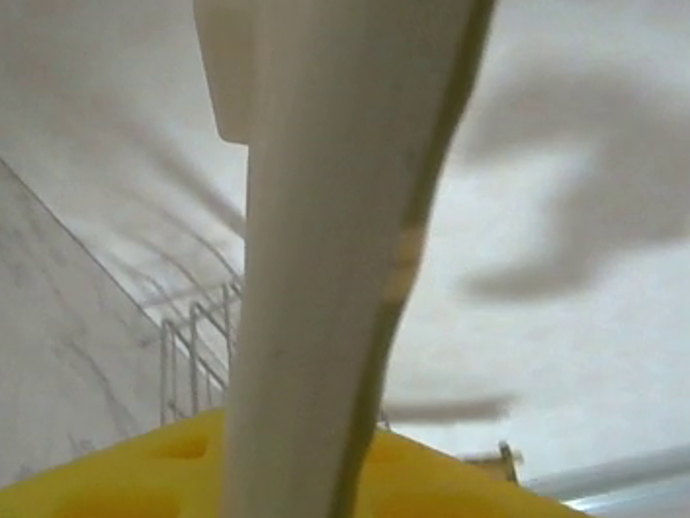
Input: Does the camera see the point at (487, 372) at a greater distance than the point at (98, 327)? True or false?
Output: true
Input: Who's closer to the camera, the point at (448, 92) or the point at (241, 159)?
Output: the point at (448, 92)
Input: What distance is the point at (22, 474) from the camera at?
Output: 37.2cm from the camera.
